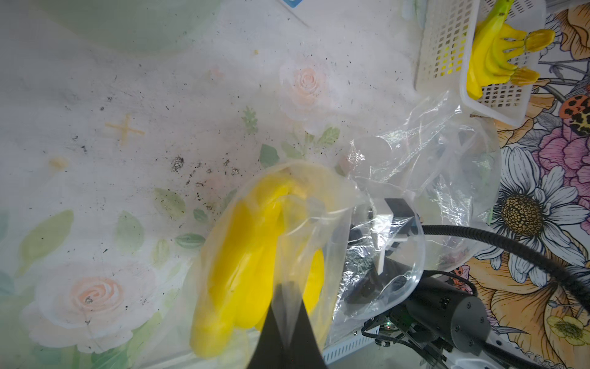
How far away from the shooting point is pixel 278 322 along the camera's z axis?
0.235 ft

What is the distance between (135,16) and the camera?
201 mm

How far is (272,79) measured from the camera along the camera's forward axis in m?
0.287

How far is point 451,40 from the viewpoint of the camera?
14.71 inches

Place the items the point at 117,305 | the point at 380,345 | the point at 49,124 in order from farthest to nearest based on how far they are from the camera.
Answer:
the point at 380,345, the point at 117,305, the point at 49,124

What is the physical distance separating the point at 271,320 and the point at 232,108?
0.813 feet

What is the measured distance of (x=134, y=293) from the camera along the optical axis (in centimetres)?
24.5

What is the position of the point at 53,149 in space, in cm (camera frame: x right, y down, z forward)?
(-22.9, -3.1, 18.8)

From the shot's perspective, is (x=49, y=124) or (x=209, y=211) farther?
(x=209, y=211)

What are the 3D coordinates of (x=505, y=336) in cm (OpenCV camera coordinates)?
(58.0, 39.3, 60.4)

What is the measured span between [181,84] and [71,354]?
0.304 meters

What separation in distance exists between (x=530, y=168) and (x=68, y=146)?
3.060ft

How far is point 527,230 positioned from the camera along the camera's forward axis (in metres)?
0.578

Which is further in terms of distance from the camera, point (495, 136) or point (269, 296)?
point (495, 136)

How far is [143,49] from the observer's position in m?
0.209

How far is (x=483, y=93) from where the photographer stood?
22.82 inches

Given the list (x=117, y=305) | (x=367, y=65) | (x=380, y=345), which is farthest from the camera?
(x=380, y=345)

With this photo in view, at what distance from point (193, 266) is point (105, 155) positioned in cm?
15.7

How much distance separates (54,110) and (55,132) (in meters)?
0.019

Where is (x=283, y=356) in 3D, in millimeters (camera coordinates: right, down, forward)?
(-3, 46, 61)

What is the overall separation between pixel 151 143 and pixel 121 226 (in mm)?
93

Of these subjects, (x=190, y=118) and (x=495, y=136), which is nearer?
(x=190, y=118)

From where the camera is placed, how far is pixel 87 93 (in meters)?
0.193
